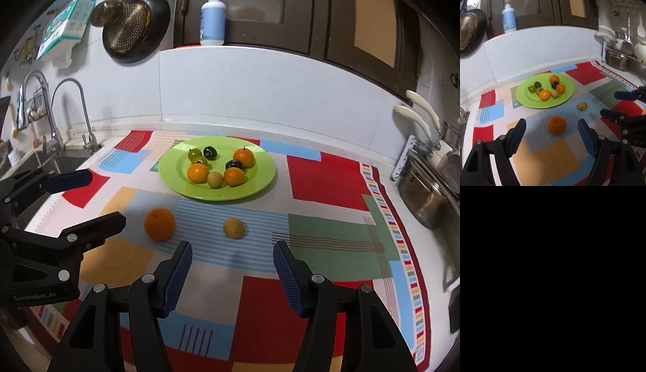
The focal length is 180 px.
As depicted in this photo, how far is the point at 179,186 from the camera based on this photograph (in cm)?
26.9

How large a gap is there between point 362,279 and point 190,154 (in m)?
0.365

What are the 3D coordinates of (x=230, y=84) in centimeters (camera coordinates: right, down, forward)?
(-0.5, -26.5, 35.4)

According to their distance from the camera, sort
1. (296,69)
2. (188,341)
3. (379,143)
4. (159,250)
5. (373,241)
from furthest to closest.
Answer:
1. (379,143)
2. (296,69)
3. (373,241)
4. (159,250)
5. (188,341)

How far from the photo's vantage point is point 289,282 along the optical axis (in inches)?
3.18

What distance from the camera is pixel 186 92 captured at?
14.86 inches

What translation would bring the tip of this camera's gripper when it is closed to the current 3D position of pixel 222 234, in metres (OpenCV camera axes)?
(-0.014, 0.013, 0.100)

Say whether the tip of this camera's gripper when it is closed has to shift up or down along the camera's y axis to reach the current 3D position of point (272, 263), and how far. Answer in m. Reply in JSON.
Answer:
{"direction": "down", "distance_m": 0.045}

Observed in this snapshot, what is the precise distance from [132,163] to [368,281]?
0.487 m

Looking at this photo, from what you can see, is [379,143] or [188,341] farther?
[379,143]

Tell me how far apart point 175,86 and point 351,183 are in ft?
1.606

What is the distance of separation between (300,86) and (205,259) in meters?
0.400

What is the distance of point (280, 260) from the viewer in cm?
10.0

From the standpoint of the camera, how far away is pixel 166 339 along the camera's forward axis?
123mm

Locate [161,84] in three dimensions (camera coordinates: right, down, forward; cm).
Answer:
(-18.6, -29.3, 36.6)

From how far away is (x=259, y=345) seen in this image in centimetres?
12.6

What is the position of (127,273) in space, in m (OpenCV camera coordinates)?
(-0.125, 0.092, 0.170)

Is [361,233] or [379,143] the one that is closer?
[361,233]

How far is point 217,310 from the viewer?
0.505ft

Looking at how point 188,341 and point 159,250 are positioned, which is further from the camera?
point 159,250

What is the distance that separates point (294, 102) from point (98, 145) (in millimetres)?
588

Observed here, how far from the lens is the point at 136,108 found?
41.5cm

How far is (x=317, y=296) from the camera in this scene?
62 millimetres

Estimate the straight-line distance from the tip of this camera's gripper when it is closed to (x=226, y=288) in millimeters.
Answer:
78

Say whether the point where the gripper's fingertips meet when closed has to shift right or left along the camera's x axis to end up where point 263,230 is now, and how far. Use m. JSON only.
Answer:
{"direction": "right", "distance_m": 0.041}

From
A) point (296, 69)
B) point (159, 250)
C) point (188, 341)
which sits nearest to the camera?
point (188, 341)

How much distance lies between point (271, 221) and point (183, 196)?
144 millimetres
